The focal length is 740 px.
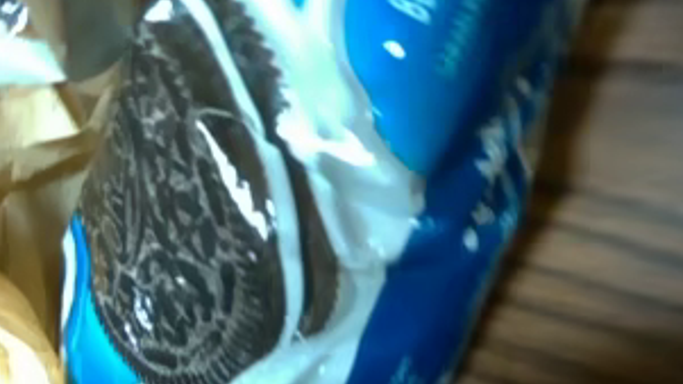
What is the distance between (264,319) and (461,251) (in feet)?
0.069

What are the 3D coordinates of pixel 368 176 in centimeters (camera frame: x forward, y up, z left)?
(6.9, 0.1, -0.2)

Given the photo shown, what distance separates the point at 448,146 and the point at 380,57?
1.0cm

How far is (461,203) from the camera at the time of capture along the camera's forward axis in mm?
72

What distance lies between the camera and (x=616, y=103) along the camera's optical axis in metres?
0.084

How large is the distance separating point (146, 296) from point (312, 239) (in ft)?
0.069

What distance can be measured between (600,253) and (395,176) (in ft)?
0.105

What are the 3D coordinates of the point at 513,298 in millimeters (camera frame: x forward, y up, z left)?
(94, -14, -22)

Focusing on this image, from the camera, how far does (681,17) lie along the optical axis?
79 mm

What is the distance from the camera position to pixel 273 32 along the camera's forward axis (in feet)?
0.224

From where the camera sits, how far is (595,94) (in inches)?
3.36

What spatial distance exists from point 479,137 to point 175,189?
31mm

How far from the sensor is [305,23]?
67 mm

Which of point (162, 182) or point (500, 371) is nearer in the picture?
point (162, 182)

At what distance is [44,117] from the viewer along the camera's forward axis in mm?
106

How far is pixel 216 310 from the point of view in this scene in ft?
0.249

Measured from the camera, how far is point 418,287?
7.4 cm

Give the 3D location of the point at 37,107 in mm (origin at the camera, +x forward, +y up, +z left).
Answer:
(105, 12, 45)

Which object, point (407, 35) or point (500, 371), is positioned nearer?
point (407, 35)

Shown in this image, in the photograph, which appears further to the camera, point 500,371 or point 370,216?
point 500,371

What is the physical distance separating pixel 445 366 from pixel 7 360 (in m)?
0.063
